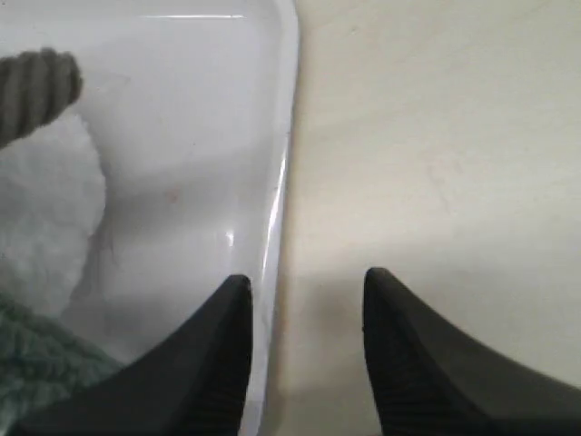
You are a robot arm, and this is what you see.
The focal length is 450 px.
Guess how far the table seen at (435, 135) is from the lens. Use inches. 6.5 in
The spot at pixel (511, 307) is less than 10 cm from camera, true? no
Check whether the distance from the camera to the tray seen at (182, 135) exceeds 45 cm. no
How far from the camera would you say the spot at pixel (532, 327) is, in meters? 0.148 m
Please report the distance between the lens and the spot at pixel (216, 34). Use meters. 0.191 m
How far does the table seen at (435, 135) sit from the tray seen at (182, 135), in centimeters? 10.1 cm
